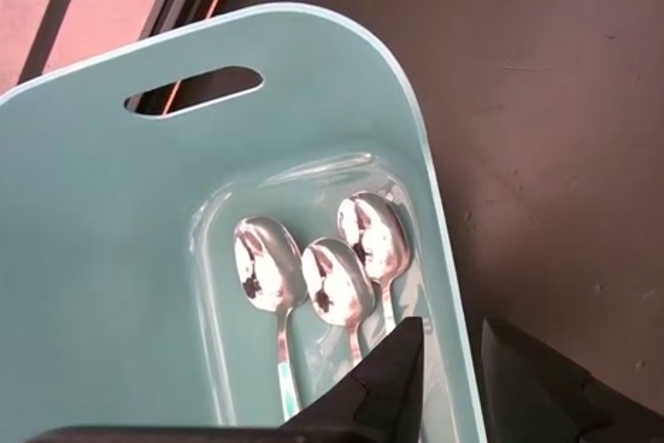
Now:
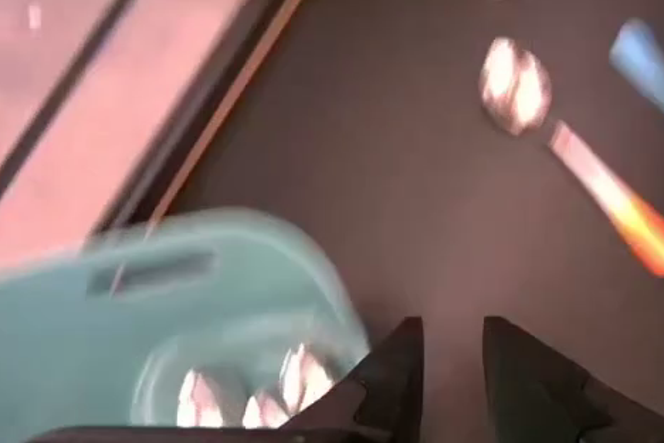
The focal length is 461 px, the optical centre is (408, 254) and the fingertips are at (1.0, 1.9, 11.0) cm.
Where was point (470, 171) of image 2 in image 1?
out of view
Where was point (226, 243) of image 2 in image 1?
[276, 35]
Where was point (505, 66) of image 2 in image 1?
out of view
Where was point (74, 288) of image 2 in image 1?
[101, 104]
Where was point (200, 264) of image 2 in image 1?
[249, 76]
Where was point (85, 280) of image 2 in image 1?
[115, 92]
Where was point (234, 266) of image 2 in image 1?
[287, 74]
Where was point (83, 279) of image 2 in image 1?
[111, 90]
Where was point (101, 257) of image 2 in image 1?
[126, 53]
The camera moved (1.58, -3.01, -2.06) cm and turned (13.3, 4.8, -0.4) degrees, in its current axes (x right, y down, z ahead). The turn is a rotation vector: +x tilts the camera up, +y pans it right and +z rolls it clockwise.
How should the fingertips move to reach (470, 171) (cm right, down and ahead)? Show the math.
In image 1: out of view, so can't triangulate
Depth by eye ~ 29.4 cm
Right of the camera = (x - centre x) * depth / focal length = (470 - 408) * 29.4 / 461 = 4.0 cm
Down from the camera = (y - centre y) * depth / focal length = (171 - 254) * 29.4 / 461 = -5.3 cm
From the fingertips = (right, down, depth) - fingertips = (4.0, -5.3, 29.4) - (1.0, 1.9, 11.0) = (3.0, -7.2, 18.4) cm
Would the fingertips close on that exact spot? no
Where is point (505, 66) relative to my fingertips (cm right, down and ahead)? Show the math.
In image 1: out of view, so can't triangulate
Depth by eye ~ 29.6 cm
Right of the camera = (x - centre x) * depth / focal length = (505 - 408) * 29.6 / 461 = 6.2 cm
Down from the camera = (y - centre y) * depth / focal length = (66 - 254) * 29.6 / 461 = -12.1 cm
From the fingertips = (right, down, depth) - fingertips = (6.2, -12.1, 29.6) - (1.0, 1.9, 11.0) = (5.2, -14.0, 18.6) cm
Would the fingertips close on that exact spot? no
